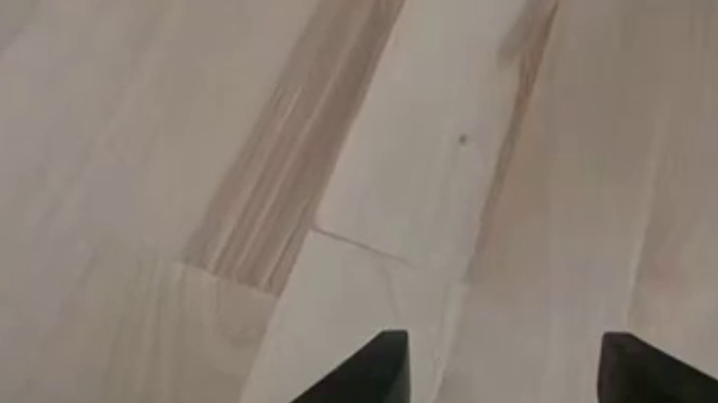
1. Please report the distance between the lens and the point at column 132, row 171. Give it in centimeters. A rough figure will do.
20
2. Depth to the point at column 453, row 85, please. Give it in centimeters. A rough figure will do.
22
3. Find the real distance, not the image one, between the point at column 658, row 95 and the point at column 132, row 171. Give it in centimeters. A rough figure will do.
16
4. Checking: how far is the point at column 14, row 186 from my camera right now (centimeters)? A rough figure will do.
19
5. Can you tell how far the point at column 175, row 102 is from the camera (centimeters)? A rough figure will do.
21
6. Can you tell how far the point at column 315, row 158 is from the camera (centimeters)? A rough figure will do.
20
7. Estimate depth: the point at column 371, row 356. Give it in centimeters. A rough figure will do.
9
